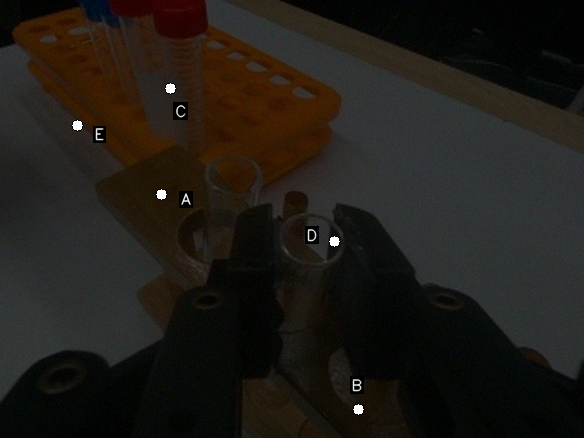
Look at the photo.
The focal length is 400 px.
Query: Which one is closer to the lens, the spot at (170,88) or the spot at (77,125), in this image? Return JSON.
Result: {"result": "spot at (170,88)"}
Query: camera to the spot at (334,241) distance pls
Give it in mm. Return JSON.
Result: {"result_mm": 88}
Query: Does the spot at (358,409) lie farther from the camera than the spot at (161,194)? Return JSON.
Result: {"result": false}
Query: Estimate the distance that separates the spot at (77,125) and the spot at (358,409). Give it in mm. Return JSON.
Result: {"result_mm": 298}
